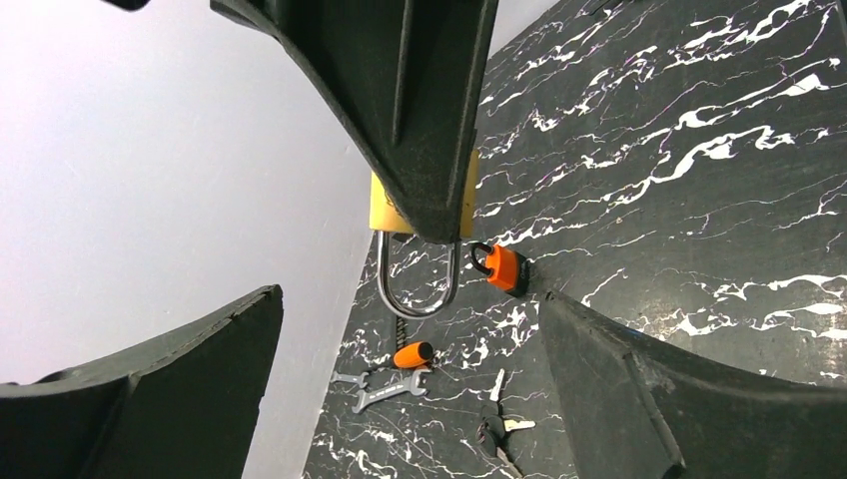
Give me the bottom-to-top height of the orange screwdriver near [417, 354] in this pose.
about 2.5 cm
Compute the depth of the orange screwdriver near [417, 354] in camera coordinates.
about 51.6 cm
